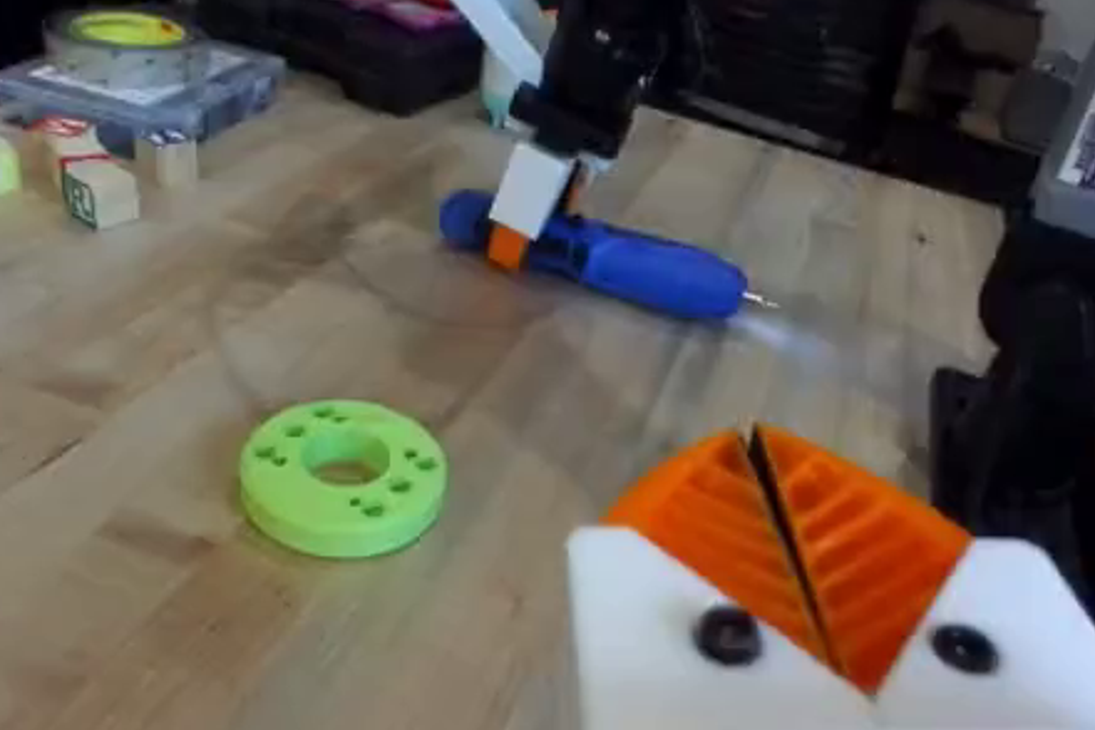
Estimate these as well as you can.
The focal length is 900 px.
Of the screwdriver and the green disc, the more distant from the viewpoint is the screwdriver.
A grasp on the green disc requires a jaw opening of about 8.5 centimetres.
